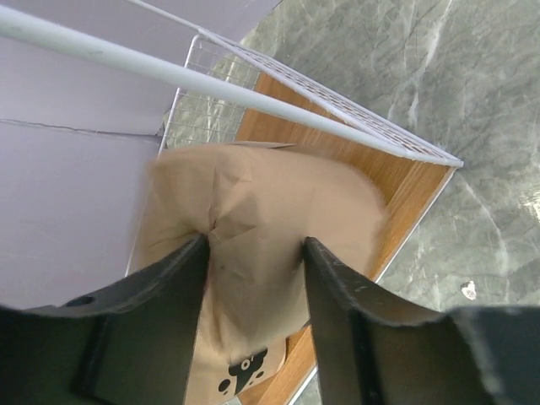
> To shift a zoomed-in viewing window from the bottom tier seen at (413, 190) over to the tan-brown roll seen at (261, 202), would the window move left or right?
Left.
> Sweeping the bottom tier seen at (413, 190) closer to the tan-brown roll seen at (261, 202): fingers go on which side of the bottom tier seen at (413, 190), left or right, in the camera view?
Right.
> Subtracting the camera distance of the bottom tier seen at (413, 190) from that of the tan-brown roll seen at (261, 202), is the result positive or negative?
Negative.
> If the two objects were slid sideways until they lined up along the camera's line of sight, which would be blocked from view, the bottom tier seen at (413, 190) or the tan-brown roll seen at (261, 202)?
The bottom tier.
